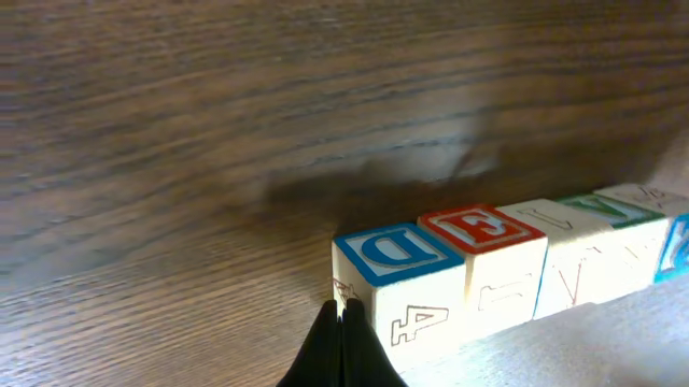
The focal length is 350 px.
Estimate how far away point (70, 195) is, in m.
0.081
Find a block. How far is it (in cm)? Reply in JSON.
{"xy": [501, 245], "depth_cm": 10.0}
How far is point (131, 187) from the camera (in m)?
0.086
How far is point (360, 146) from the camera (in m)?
0.107
